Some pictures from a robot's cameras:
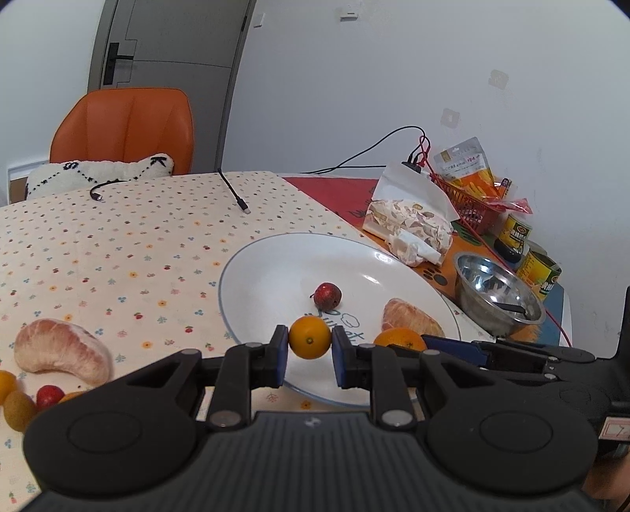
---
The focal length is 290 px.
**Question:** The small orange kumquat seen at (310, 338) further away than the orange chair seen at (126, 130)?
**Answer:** No.

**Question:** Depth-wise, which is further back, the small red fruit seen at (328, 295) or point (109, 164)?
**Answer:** Point (109, 164).

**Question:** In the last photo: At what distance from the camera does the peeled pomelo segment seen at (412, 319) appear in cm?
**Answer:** 23.0 cm.

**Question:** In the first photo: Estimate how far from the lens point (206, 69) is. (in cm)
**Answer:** 132.1 cm.

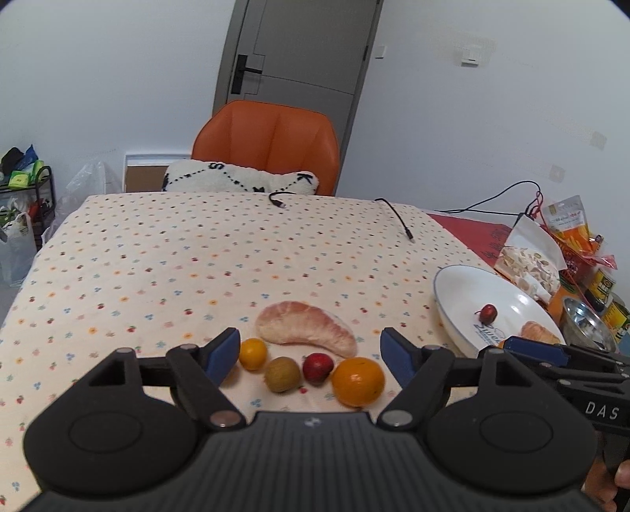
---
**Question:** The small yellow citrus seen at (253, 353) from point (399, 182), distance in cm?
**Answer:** 135.9 cm.

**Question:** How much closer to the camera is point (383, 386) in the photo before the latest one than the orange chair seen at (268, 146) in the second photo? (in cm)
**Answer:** 82.8 cm.

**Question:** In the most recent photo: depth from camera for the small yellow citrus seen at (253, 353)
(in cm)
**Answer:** 20.1 cm.

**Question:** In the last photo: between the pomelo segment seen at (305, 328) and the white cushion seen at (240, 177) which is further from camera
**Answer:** The white cushion.

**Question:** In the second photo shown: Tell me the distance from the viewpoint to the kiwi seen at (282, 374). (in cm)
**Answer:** 19.1 cm.

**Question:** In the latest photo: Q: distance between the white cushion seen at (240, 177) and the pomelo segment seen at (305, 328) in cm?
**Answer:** 68.0 cm.

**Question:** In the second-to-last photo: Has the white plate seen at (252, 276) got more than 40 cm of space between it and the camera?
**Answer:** No.

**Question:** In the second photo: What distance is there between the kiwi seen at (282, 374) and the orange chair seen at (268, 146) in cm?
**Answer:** 85.7 cm.

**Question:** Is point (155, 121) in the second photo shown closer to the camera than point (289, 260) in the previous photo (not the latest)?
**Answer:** No.

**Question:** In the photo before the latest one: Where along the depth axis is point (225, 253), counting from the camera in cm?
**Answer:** 30.9 cm.

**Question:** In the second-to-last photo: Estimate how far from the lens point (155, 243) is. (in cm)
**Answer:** 28.8 cm.

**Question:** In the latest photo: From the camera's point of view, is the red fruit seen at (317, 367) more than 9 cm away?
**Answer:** Yes.

